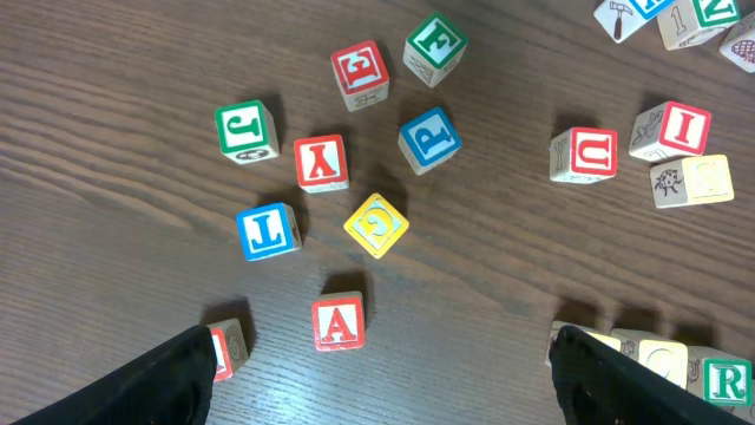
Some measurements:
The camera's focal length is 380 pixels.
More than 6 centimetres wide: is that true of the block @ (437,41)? nope
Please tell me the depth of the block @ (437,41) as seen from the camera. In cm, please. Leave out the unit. 24.5
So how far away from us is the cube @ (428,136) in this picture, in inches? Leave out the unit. 9.4
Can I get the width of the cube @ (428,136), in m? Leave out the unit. 0.035
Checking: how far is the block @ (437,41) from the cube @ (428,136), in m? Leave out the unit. 0.062
